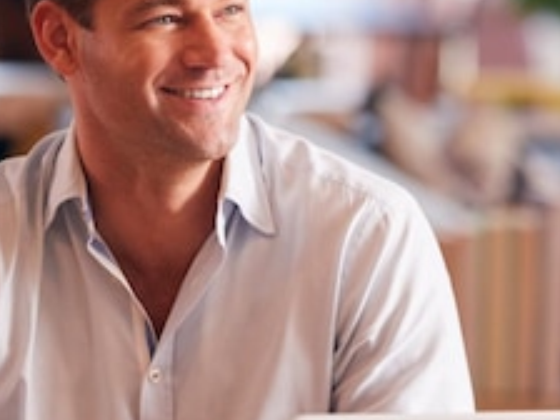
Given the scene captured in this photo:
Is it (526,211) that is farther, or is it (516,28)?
(516,28)

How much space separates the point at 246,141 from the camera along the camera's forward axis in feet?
12.5

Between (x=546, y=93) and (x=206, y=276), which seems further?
(x=546, y=93)

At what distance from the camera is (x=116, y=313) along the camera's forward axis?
12.2 ft

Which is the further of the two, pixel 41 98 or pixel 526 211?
pixel 41 98

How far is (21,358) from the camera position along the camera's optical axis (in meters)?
3.70

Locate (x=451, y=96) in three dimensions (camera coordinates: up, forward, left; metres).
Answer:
(0.43, 14.70, -0.64)

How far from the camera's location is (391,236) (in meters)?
3.75

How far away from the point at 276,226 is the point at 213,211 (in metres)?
0.06

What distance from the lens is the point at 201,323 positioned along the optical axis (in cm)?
376

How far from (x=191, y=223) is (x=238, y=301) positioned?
0.32ft

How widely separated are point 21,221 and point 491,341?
2427mm

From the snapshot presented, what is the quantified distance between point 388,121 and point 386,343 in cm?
452

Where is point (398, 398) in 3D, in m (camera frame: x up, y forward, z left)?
(-0.18, 3.67, -0.11)

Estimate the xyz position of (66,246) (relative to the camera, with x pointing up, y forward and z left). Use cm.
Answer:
(-3, 377, 21)

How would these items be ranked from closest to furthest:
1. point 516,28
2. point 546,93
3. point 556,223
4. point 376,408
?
point 376,408 < point 556,223 < point 546,93 < point 516,28

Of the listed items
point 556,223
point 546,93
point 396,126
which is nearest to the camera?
point 556,223

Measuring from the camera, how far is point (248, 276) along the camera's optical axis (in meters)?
3.78

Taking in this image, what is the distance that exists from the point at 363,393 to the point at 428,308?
12 cm

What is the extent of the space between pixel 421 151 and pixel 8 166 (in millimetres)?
4279

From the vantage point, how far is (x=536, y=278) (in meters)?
6.07

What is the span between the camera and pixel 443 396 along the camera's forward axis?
12.2 feet

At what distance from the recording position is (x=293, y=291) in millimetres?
3756
